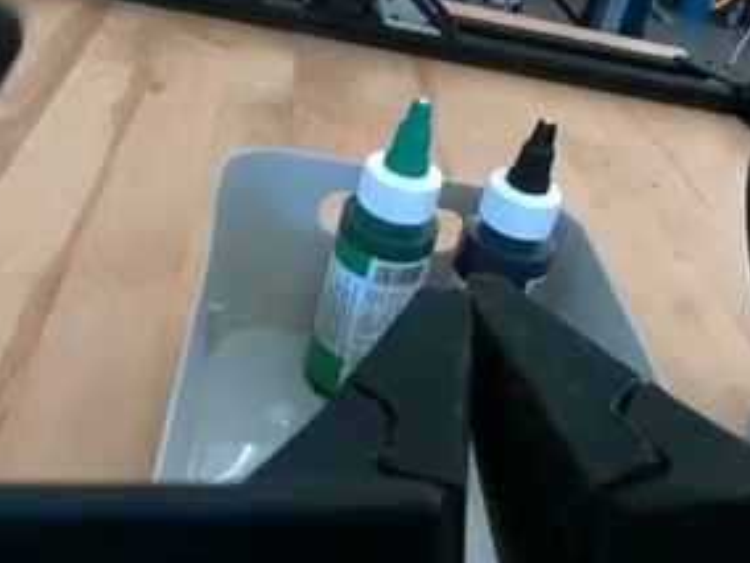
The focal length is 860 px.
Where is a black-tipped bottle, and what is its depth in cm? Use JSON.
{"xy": [511, 247], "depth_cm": 29.8}
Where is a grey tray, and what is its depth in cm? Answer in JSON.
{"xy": [246, 403], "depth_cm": 31.4}
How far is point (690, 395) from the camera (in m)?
0.386
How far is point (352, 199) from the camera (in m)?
0.296
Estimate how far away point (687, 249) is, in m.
0.512
